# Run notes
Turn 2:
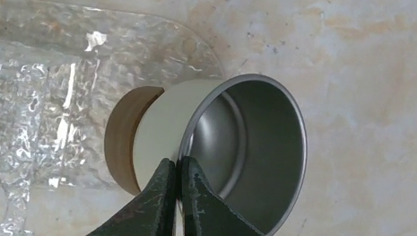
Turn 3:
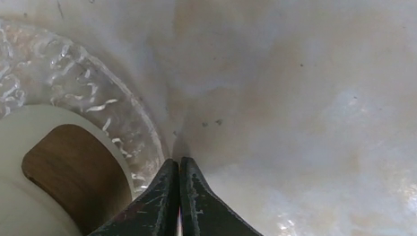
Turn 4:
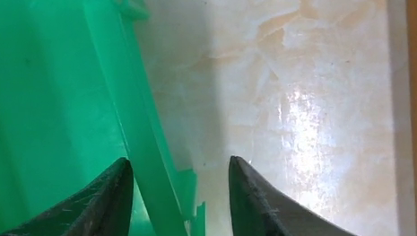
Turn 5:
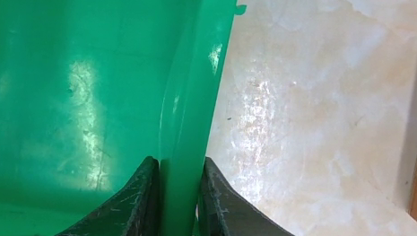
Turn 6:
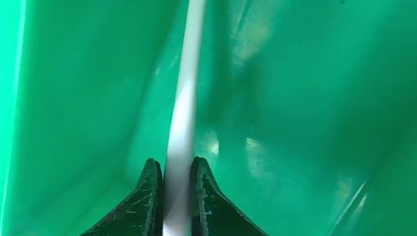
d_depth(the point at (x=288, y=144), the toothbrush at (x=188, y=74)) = 25 mm
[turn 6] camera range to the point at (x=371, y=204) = 151 mm
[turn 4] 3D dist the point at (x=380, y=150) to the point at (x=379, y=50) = 50 mm
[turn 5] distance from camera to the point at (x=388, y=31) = 195 mm
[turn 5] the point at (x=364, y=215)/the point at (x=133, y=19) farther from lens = the point at (x=364, y=215)
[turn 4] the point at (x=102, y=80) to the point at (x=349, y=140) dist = 130 mm
